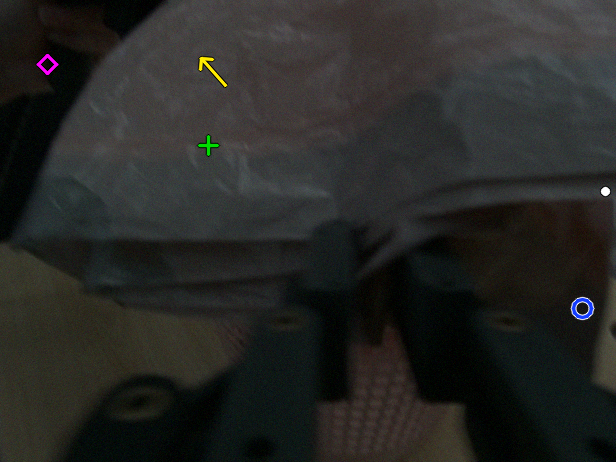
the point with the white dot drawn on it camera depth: 78 mm.
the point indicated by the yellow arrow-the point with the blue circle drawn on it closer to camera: The point with the blue circle drawn on it.
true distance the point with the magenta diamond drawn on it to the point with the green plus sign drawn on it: 229 mm.
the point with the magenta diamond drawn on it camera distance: 295 mm.
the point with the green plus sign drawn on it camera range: 140 mm.
